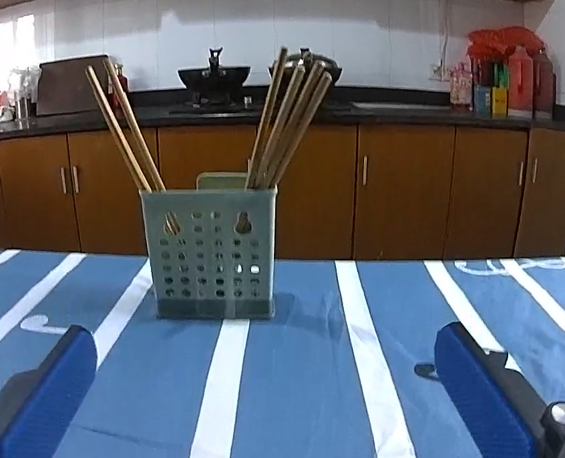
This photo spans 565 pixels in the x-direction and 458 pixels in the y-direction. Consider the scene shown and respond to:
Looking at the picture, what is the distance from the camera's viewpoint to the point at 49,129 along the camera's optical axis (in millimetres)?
1433

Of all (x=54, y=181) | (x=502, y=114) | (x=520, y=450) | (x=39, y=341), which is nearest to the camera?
(x=520, y=450)

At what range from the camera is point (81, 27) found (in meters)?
1.810

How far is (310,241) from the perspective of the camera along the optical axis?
165.9 cm

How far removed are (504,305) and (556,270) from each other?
0.175 m

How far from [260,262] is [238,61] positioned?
1.758 m

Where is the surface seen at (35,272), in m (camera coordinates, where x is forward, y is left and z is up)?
(0.510, 0.353, -0.065)

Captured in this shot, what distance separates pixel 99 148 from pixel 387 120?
1127 mm

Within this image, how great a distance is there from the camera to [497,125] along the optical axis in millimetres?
1535

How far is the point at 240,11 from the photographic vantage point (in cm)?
184.8

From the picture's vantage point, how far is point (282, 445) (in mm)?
269

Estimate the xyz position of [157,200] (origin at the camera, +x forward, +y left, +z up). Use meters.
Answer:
(0.381, 0.119, 0.027)

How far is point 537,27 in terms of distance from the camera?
1.781 meters

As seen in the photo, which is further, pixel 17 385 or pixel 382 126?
pixel 382 126

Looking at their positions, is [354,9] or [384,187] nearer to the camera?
[384,187]

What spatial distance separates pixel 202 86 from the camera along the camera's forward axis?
163.4 cm

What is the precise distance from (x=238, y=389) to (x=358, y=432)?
4.21 inches

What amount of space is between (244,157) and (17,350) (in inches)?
49.51

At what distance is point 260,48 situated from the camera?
191.6 centimetres

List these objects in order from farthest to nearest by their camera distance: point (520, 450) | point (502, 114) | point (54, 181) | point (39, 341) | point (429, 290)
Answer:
point (502, 114), point (54, 181), point (429, 290), point (39, 341), point (520, 450)

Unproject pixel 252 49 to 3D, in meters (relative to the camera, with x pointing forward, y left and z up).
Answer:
(1.914, 0.147, 0.901)

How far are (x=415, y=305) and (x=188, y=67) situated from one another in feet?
6.002

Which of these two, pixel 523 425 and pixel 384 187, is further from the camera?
pixel 384 187
